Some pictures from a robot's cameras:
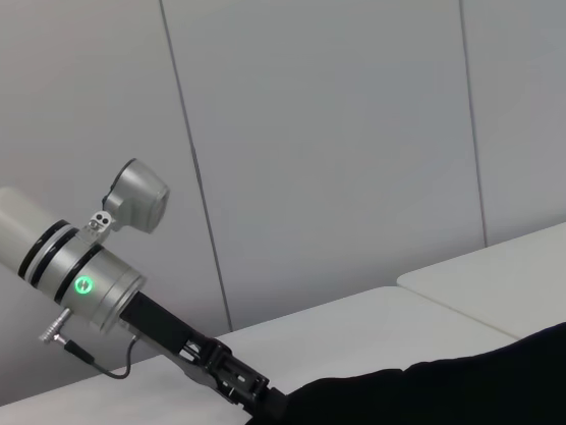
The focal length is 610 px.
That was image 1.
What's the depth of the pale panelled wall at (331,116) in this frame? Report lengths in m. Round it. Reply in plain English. 0.80 metres from the camera.
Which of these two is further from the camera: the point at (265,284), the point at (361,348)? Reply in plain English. The point at (265,284) is the more distant one.
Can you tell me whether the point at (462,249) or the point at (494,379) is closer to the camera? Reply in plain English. It's the point at (494,379).
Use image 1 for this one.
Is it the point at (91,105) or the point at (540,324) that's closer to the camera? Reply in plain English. Pretty sure it's the point at (540,324).
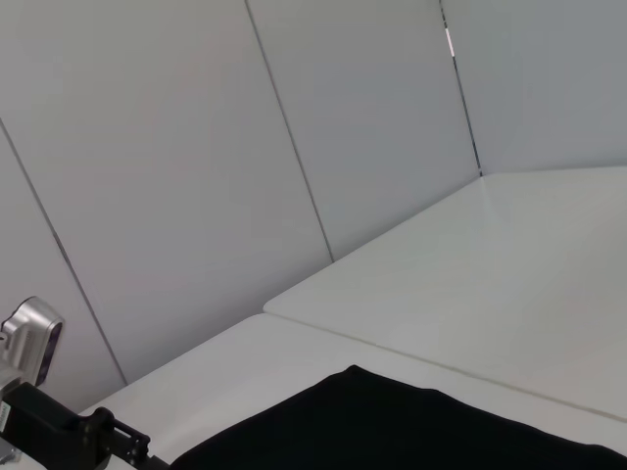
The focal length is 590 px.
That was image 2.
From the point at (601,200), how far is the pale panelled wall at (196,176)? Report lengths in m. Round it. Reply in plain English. roughly 0.60 metres
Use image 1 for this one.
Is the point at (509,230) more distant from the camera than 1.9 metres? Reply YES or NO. NO
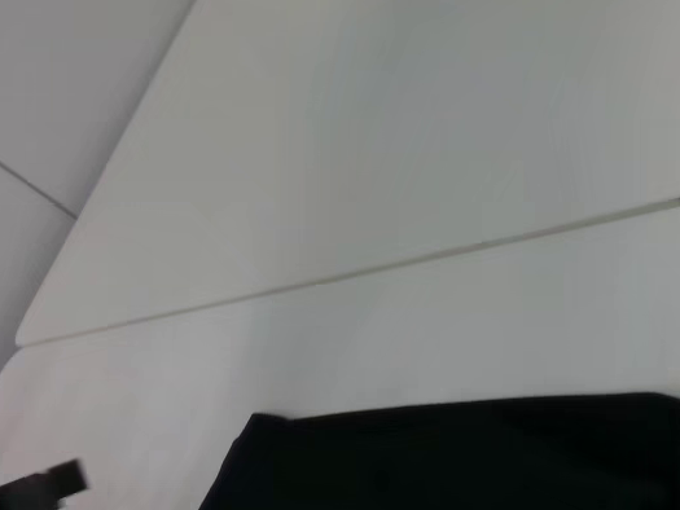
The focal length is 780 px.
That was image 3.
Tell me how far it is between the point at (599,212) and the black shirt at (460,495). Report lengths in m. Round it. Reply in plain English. My estimate is 0.15 metres.
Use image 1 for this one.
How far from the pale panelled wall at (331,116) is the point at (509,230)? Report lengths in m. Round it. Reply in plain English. Roughly 0.33 metres in a straight line.
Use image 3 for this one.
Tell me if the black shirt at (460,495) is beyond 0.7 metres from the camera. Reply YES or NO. NO
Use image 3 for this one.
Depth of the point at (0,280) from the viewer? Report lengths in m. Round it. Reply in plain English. About 0.87 metres.
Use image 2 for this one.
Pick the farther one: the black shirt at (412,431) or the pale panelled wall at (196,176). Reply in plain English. the pale panelled wall
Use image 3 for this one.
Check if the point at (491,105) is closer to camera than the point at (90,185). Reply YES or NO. YES
